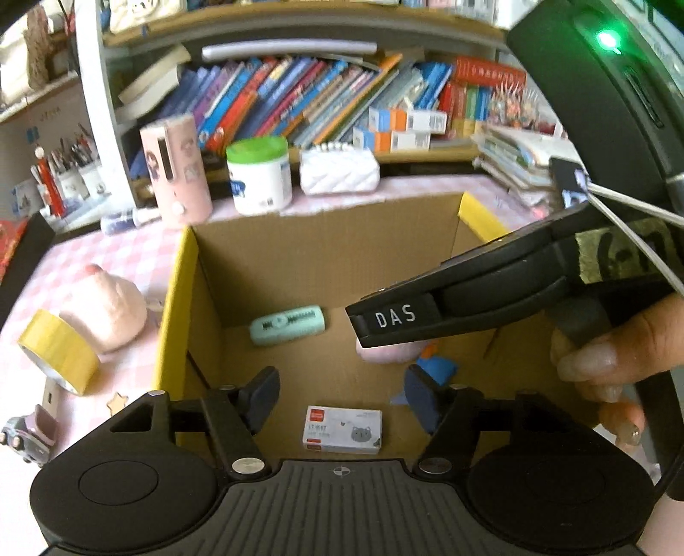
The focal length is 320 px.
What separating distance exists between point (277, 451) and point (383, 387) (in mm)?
99

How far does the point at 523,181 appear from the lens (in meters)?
0.44

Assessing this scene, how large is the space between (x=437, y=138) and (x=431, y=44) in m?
0.25

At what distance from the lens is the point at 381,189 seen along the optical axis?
1.693 feet

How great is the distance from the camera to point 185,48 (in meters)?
0.37

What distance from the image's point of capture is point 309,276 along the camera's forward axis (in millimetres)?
276

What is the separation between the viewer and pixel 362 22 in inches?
17.05

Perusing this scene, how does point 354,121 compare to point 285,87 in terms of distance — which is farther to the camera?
point 354,121

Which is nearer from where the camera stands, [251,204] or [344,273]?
[344,273]

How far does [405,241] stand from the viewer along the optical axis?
27.7 cm

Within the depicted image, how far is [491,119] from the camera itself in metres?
0.58

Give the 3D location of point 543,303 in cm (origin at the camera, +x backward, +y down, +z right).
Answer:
(-9.1, 0.3, 6.6)

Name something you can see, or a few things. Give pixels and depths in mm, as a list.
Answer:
- small white box [343, 429]: 210 mm

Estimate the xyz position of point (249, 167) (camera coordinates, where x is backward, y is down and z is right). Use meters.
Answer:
(-0.394, -0.172, -0.127)

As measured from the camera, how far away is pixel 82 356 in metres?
0.21

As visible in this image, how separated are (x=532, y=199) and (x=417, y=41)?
0.43 meters

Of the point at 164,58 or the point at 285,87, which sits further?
the point at 285,87

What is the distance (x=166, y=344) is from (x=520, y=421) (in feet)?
0.50
